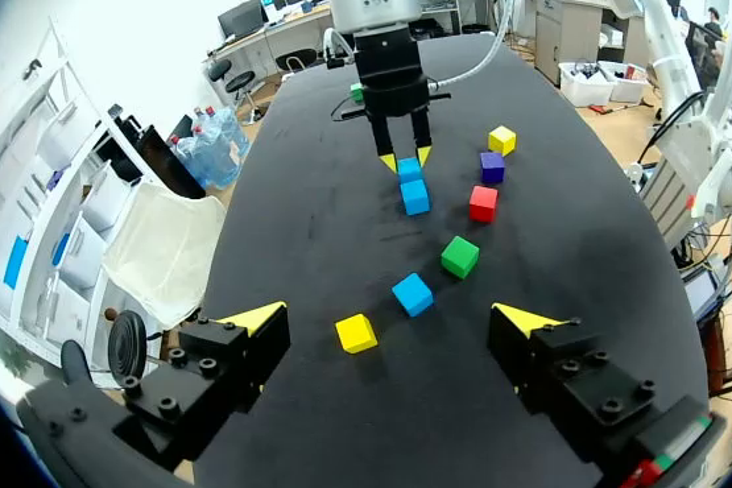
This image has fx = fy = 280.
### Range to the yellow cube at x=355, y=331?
The range from the camera to the yellow cube at x=355, y=331 is 0.253 m.

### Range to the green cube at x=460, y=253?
The range from the camera to the green cube at x=460, y=253 is 0.283 m.

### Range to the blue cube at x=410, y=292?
The range from the camera to the blue cube at x=410, y=292 is 0.269 m.

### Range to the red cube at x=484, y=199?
The range from the camera to the red cube at x=484, y=199 is 0.316 m.

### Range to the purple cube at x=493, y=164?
The range from the camera to the purple cube at x=493, y=164 is 0.347 m.

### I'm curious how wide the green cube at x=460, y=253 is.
The green cube at x=460, y=253 measures 0.034 m across.

